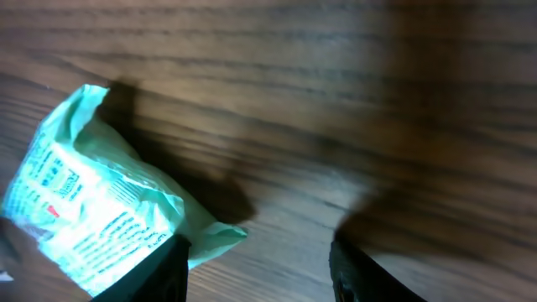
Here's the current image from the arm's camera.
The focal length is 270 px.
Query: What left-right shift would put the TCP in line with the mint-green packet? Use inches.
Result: Left by 2.2 inches.
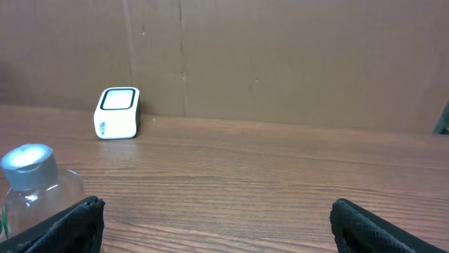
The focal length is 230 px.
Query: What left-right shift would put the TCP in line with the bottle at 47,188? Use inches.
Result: Left by 5.5 inches.
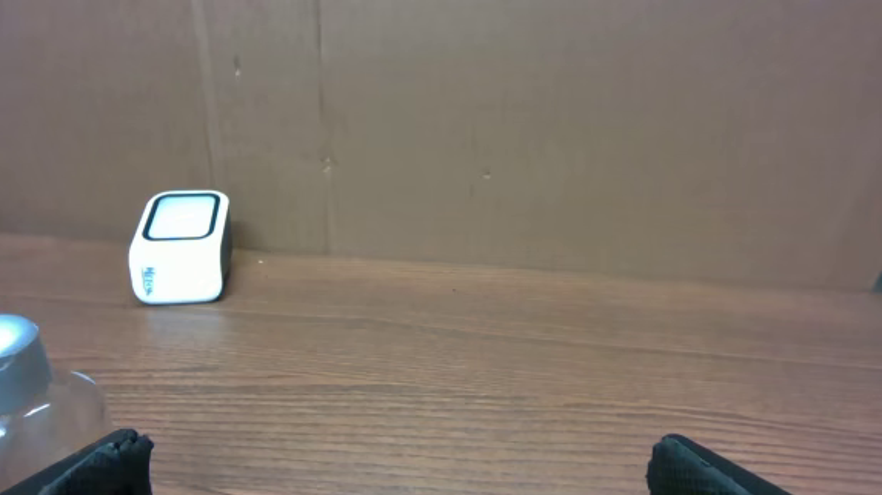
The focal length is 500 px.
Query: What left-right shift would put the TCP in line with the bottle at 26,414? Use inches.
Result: Left by 5.5 inches.
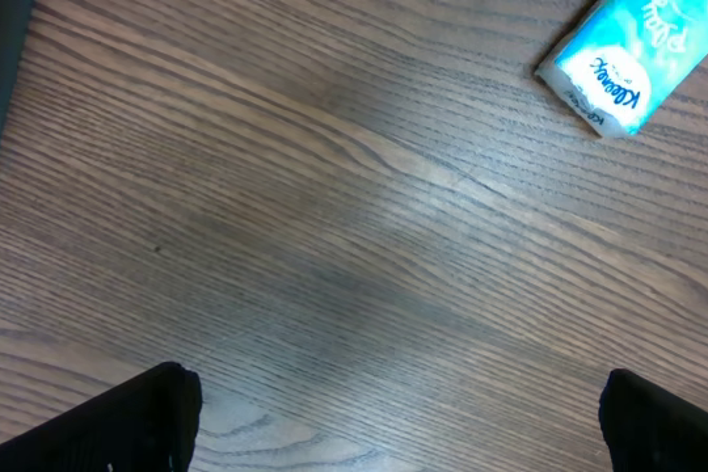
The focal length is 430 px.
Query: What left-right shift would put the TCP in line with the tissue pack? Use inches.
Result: Right by 4.1 inches.
